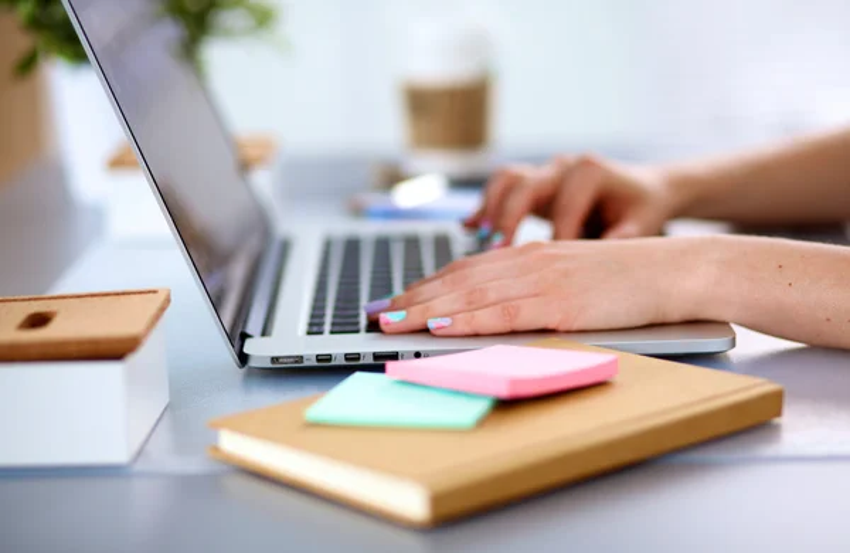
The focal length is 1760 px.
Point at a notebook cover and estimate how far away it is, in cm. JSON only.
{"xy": [524, 437], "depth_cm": 70.2}
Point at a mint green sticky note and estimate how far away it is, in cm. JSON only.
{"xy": [397, 404], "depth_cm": 72.9}
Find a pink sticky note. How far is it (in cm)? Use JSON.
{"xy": [509, 372], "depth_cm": 73.6}
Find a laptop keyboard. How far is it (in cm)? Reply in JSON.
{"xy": [374, 274], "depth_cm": 101.7}
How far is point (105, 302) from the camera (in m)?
0.782
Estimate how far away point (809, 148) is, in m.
1.173
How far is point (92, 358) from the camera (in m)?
0.737
